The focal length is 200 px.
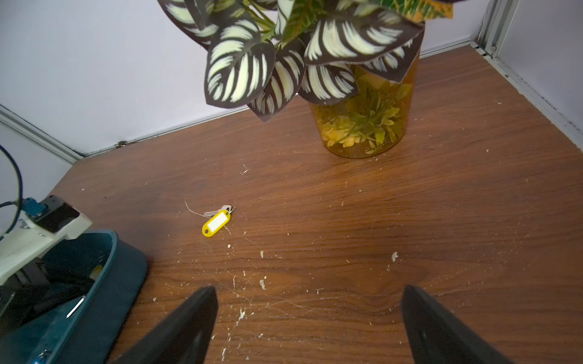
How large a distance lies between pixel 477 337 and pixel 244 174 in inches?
14.50

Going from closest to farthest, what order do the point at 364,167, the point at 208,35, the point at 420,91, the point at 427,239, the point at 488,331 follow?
the point at 208,35, the point at 488,331, the point at 427,239, the point at 364,167, the point at 420,91

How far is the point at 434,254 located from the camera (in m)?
0.218

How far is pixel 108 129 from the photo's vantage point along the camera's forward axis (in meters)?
0.616

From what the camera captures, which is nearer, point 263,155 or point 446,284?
point 446,284

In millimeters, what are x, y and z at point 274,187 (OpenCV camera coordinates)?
(-46, 7, 345)

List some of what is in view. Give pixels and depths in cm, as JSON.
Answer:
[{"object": "amber translucent pot", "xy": [362, 125], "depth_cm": 27.4}]

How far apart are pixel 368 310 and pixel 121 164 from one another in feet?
2.375

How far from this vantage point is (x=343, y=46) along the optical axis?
109 mm

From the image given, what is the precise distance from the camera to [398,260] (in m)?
0.225

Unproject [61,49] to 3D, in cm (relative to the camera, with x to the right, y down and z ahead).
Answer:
(-53.6, -27.7, 45.4)

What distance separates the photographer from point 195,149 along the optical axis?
50.5 cm

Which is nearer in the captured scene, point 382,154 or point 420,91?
point 382,154

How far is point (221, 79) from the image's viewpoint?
0.455 feet

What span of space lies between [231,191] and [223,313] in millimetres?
184

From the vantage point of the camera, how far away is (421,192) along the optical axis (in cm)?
26.1

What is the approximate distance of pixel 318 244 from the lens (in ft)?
0.866

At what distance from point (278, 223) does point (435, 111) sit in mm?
300
